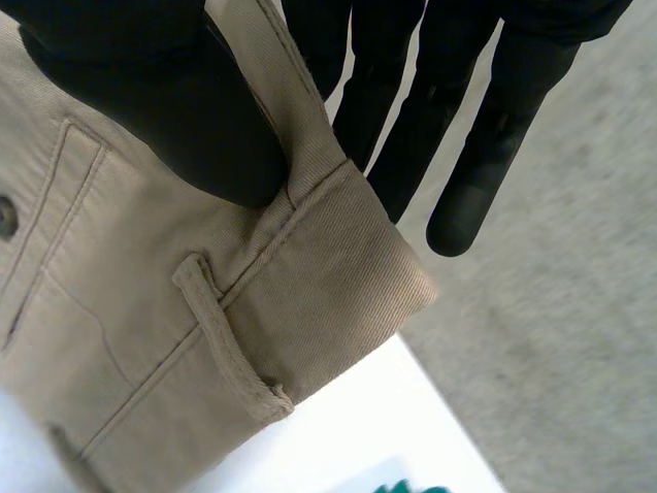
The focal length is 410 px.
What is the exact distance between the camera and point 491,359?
0.656 metres

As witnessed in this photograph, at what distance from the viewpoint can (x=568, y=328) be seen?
23.44 inches

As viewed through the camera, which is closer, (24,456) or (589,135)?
(24,456)

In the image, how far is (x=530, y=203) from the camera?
61.0cm

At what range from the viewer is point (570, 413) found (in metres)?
0.602

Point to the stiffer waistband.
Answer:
[339,258]

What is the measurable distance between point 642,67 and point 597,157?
121 millimetres

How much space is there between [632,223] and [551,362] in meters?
0.229

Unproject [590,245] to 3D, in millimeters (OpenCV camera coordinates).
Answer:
(371, -1, 574)

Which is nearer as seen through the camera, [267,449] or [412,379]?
[267,449]

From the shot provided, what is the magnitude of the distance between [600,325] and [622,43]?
0.384 metres

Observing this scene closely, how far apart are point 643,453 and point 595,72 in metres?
0.528

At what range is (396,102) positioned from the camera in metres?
0.701

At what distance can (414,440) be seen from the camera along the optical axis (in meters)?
0.566

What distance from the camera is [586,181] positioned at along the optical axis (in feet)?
1.870

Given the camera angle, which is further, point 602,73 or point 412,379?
point 412,379

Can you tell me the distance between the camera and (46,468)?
268 millimetres

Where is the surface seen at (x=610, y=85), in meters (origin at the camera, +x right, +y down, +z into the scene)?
(0.383, -0.219, 0.548)
